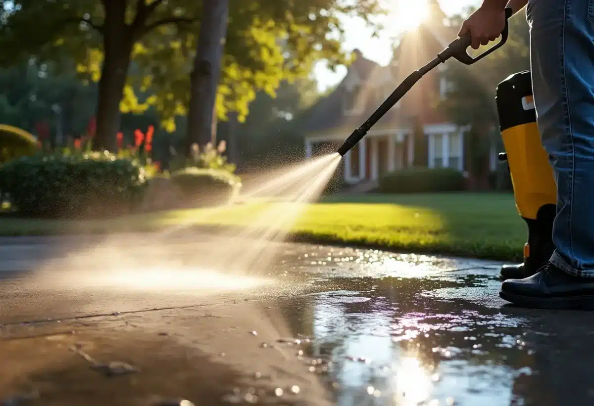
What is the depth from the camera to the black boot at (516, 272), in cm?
341.2
